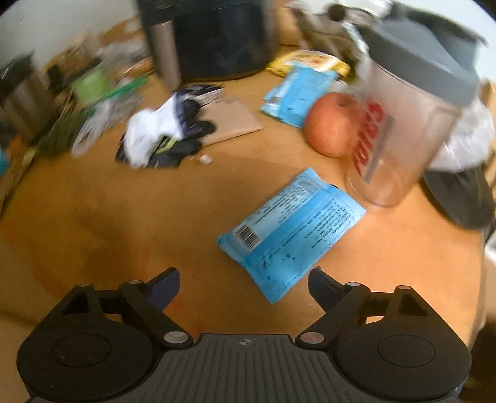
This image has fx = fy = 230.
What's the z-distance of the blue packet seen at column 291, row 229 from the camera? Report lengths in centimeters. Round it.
19 cm.
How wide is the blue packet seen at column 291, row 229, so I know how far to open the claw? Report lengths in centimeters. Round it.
7 cm.
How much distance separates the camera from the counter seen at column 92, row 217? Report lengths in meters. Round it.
0.25 m.
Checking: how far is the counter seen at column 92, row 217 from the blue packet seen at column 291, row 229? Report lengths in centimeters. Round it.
24 cm.
